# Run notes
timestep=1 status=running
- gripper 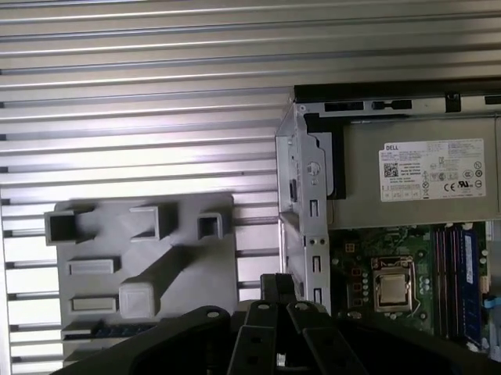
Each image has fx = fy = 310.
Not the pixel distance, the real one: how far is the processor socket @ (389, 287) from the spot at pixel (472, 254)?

3.8 inches

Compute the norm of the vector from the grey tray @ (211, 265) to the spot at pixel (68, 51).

12.4 inches

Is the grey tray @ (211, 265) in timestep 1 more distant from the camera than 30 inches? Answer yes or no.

No

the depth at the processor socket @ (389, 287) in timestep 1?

14.3 inches

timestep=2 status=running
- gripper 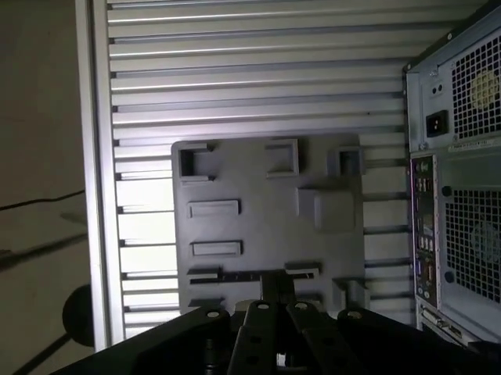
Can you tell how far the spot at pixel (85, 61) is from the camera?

14.1 inches

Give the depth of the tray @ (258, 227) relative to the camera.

13.9 inches

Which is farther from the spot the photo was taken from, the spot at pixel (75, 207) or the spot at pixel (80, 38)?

The spot at pixel (75, 207)

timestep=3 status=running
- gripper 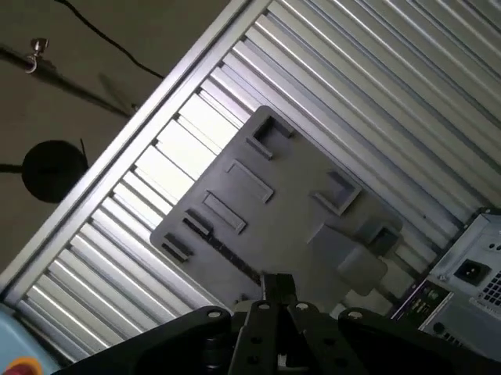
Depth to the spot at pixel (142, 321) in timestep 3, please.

14.2 inches

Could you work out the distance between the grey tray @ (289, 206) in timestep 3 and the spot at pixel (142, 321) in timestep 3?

8.6 inches

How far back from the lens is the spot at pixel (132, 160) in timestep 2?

14.2 inches

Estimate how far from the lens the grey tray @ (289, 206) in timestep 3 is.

13.8 inches

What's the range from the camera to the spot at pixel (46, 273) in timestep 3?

14.3 inches

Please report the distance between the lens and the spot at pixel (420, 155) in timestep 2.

13.0 inches

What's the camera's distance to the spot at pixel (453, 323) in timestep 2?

11.3 inches

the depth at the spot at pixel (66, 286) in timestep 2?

46.9 inches

